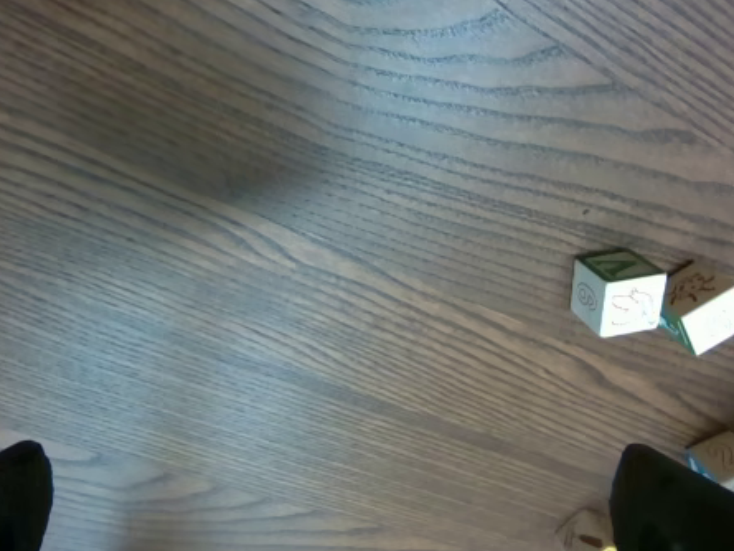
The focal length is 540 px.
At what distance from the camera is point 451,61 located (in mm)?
227

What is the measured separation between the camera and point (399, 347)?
28.5 cm

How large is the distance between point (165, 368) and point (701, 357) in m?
0.304

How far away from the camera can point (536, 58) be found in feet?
0.767

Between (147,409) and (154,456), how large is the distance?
3.2cm

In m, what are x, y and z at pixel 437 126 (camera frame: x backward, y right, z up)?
(-0.238, 0.030, 0.065)

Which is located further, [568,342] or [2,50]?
[568,342]

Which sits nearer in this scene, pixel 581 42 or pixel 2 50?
pixel 2 50

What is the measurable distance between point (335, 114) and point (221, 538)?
10.37 inches

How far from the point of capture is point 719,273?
0.999ft

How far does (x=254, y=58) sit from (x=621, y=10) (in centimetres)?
15.3

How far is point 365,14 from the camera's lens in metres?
0.213

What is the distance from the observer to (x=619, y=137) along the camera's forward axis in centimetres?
25.7

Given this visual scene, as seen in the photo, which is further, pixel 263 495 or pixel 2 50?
pixel 263 495

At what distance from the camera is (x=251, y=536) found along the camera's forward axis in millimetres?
328

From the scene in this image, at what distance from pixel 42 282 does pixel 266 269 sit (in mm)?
102

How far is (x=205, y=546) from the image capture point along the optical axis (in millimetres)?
325

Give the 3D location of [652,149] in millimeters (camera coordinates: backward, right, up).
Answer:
(-263, 133, 59)

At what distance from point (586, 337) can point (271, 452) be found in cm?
18.8

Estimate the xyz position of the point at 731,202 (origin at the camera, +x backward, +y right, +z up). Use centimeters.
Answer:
(-28.4, 18.3, 3.7)

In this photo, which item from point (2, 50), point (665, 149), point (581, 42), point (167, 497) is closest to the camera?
point (2, 50)

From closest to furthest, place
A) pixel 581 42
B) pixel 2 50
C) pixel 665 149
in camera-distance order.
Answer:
pixel 2 50 < pixel 581 42 < pixel 665 149

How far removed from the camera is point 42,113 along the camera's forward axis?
0.204 m
